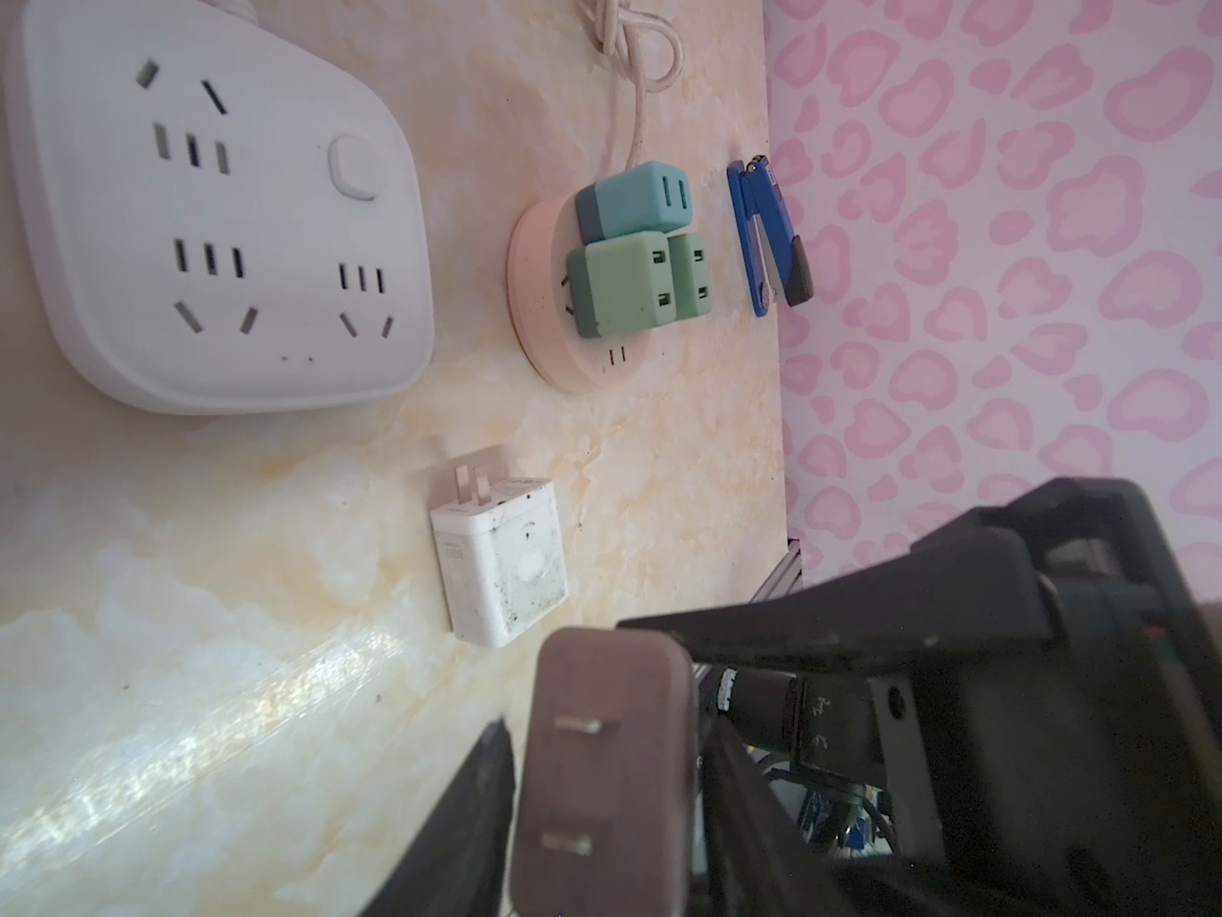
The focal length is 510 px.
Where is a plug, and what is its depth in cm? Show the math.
Position in the image: (641, 199)
Opposite edges: (577, 211), (689, 191)
Apparent span = √((689 - 577)² + (211 - 191)²) = 114 px
Physical span ≈ 5.6 cm
Distance = focal length × physical span / apparent span = 510 × 5.6 / 114 = 25.1 cm
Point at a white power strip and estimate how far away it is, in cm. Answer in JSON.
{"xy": [214, 166], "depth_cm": 13.3}
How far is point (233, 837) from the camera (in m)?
0.163
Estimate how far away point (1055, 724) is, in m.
0.089
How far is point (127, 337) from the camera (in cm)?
12.0
